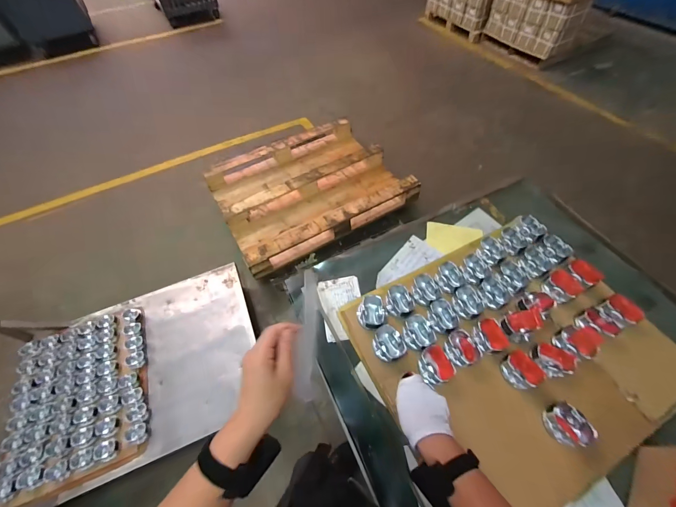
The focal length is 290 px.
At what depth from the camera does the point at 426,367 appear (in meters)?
0.589

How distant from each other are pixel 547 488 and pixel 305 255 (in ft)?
4.066

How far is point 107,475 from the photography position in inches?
40.52

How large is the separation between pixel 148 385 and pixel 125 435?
176 millimetres

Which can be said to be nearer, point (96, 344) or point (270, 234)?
point (96, 344)

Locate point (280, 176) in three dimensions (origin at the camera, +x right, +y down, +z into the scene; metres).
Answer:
(-0.381, -0.512, 1.909)

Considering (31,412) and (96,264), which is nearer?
(31,412)

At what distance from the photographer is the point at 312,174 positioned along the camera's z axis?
5.575ft

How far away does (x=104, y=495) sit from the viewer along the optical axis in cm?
105.1

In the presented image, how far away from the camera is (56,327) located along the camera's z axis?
138.3 centimetres

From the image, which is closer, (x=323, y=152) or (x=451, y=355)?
(x=451, y=355)

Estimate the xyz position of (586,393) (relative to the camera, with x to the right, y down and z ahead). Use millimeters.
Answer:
(488, 275, 564)

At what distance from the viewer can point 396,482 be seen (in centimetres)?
51.6

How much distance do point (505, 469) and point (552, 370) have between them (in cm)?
21.5

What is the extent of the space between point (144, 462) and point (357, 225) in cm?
135.1

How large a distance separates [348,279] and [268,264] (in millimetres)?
817

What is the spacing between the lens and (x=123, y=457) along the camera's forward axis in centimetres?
106.2

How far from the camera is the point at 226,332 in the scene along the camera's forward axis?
1198mm

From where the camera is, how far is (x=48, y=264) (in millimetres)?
1506

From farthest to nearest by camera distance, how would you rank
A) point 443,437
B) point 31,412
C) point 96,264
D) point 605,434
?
1. point 96,264
2. point 31,412
3. point 605,434
4. point 443,437

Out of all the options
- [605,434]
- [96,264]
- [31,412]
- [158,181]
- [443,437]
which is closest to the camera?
[443,437]

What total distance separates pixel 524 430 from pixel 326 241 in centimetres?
117.3

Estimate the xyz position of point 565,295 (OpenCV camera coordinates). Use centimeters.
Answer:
(52.2, 9.6, 66.1)
